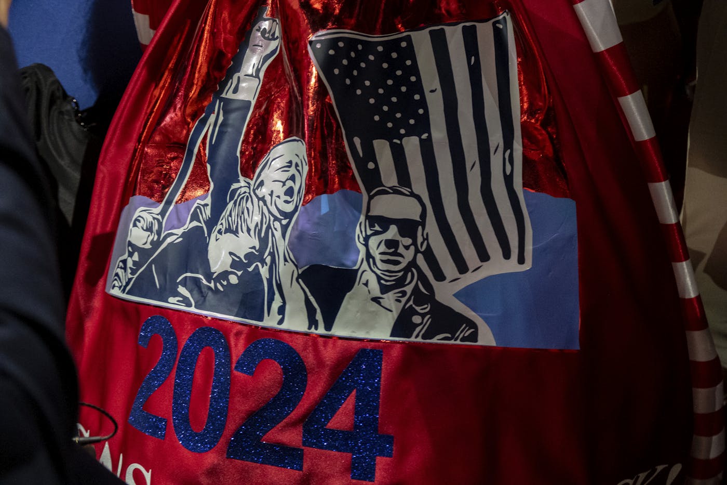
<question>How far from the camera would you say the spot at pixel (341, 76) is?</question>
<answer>It's 0.825 m away.</answer>
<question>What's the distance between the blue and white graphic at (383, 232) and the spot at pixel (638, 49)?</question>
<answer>Around 0.368 m, point to point.</answer>
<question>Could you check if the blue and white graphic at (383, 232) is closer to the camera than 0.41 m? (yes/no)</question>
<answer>No</answer>
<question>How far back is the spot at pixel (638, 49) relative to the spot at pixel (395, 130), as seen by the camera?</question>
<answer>About 0.125 m further away.</answer>
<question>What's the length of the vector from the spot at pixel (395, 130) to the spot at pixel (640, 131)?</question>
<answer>Just about 0.221 m.</answer>
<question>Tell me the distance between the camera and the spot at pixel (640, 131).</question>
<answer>About 0.784 m.</answer>
